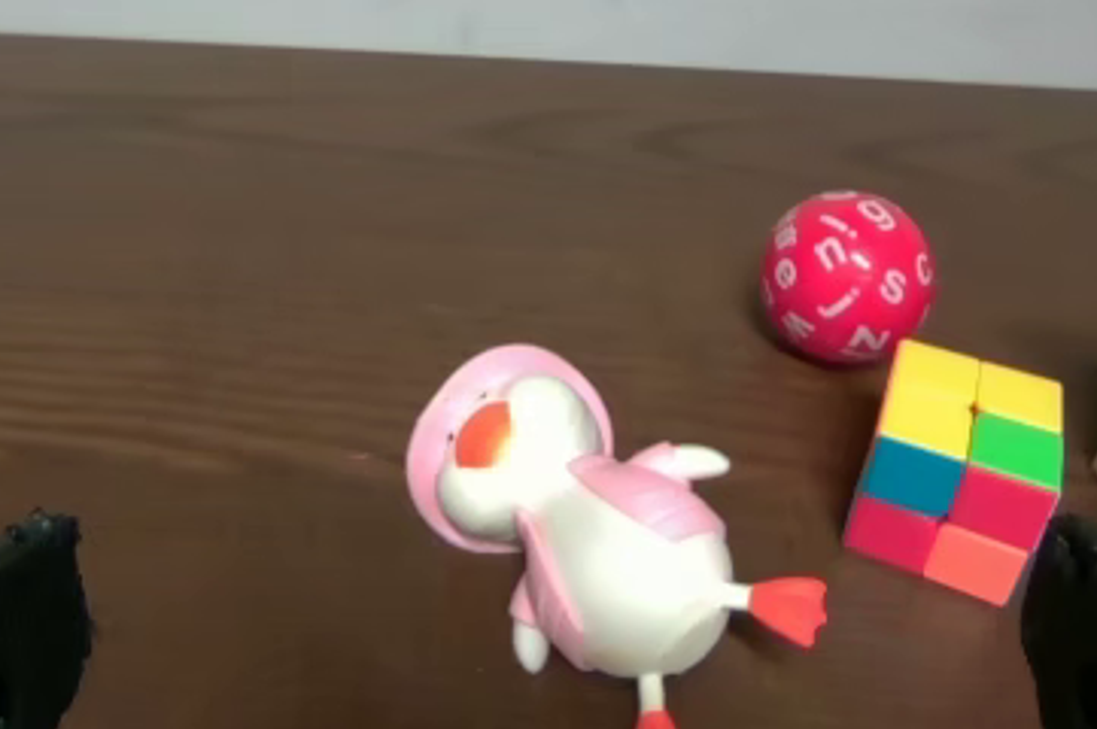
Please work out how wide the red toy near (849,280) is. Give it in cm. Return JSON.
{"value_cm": 6.0}
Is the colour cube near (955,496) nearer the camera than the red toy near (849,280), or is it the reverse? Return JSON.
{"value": "colour cube"}
